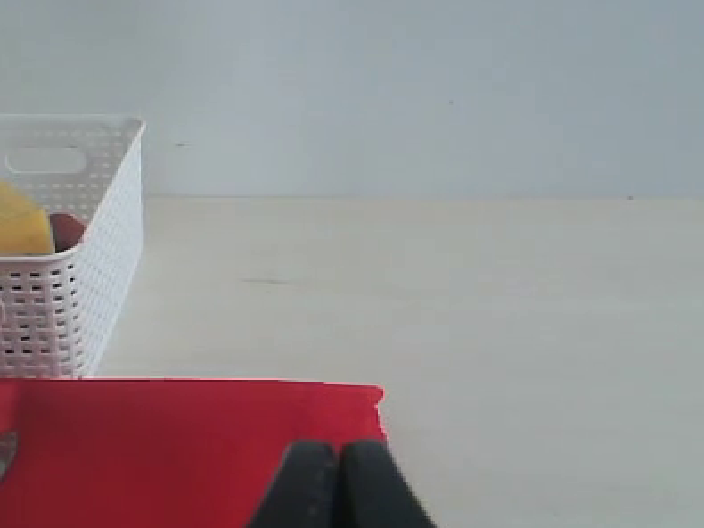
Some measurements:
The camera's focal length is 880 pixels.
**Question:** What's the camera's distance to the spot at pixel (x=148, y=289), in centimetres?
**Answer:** The depth is 57.2 cm.

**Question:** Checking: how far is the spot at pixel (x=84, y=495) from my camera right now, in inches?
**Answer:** Maybe 15.4 in.

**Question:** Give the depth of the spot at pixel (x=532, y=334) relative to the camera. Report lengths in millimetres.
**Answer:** 536 mm.

